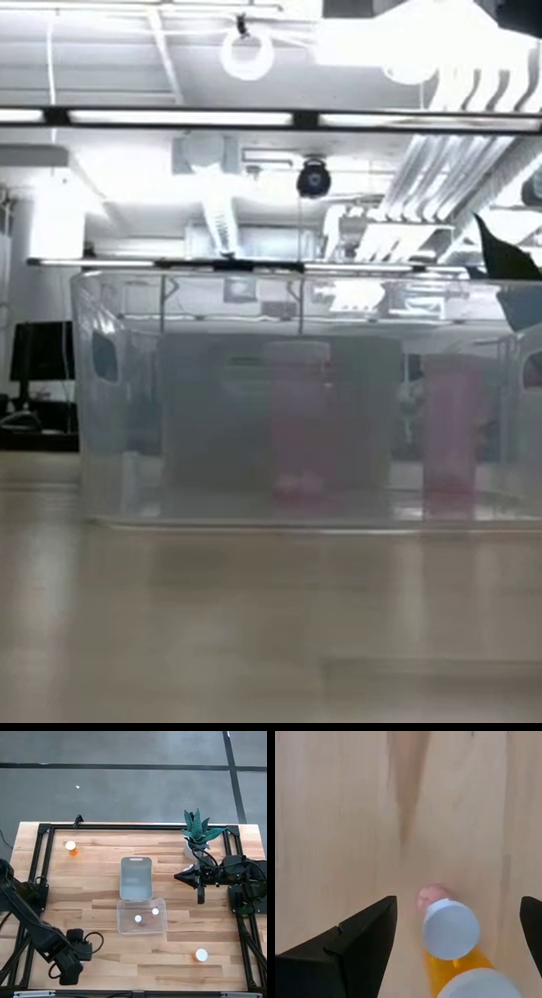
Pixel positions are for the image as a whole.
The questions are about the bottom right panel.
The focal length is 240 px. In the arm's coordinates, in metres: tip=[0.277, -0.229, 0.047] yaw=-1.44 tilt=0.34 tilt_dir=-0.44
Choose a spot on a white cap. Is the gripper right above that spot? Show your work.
White cap: pixel (450, 930)
Where the gripper would land: (438, 887)
Offset right in the picture ≈ -0.008 m (measured parallel to the ground, though from here the point appears right of the landing spot)
Offset up in the picture ≈ -0.007 m
Picture right, in the arm's axes = (cos(yaw), sin(yaw)) = (cos(-1.44), sin(-1.44)) = (0.130, -0.991)
Picture up, in the arm's axes = (-sin(yaw), cos(yaw)) = (0.991, 0.130)
Move = offset right * picture right + offset up * picture up = -0.008 * (0.130, -0.991) + (-0.007) * (0.991, 0.130) = (-0.008, 0.007) m
New position = tip + move = (0.277, -0.229) + (-0.008, 0.007) = (0.269, -0.222) m
Distance to move = sqrt((-0.008)^2 + 0.007^2) = 0.011 m
Lined up (within 0.02 m)? 0.011 < 0.02, so yes
